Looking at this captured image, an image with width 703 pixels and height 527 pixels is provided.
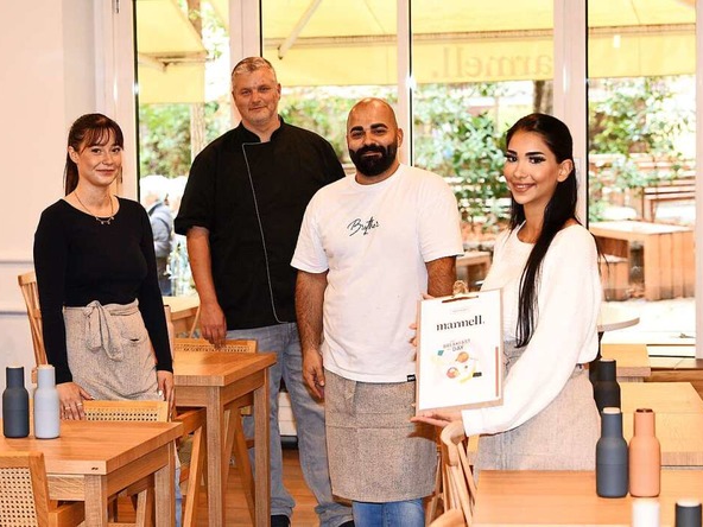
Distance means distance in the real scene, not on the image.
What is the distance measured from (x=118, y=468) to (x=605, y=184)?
3.97 metres

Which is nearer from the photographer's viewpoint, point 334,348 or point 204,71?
point 334,348

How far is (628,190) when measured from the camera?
6567 millimetres

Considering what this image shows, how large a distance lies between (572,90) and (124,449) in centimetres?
392

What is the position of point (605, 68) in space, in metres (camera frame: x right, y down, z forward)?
(1.31, -1.01, 6.49)

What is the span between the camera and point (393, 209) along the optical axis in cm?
405

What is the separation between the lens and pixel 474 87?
6.65 meters

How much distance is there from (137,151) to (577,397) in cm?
463

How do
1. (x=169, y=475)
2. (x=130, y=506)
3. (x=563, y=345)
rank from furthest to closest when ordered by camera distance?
1. (x=130, y=506)
2. (x=169, y=475)
3. (x=563, y=345)

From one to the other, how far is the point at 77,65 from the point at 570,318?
461 cm

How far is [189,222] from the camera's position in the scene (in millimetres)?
5088

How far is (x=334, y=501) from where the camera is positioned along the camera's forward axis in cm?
489

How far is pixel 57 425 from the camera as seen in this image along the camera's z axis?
11.6 ft

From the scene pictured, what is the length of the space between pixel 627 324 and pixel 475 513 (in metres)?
2.87

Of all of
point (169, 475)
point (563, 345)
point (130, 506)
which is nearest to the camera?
point (563, 345)

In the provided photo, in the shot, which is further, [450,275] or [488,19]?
[488,19]

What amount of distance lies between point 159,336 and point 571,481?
6.17ft

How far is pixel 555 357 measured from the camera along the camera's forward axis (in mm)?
2794

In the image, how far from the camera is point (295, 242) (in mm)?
5085

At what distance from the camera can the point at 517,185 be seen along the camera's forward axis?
2.98 metres

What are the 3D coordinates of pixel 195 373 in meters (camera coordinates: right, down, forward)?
(-0.57, 0.40, 4.55)

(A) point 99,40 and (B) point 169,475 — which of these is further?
(A) point 99,40

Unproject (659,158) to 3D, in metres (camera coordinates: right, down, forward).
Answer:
(1.60, -0.55, 6.52)
